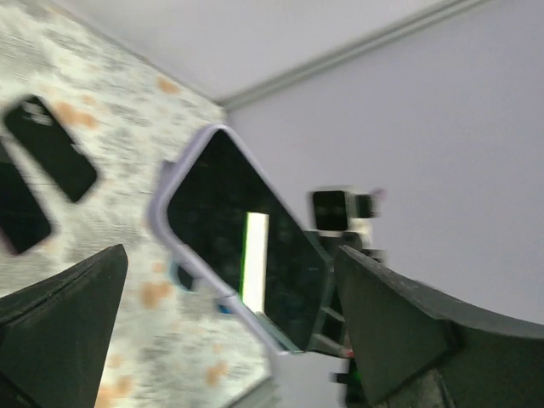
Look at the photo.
The z-distance from the camera to the phone at pixel (35,127) is 49.3cm.
A ruler laid along the phone at pixel (35,127) would read about 14.5cm.
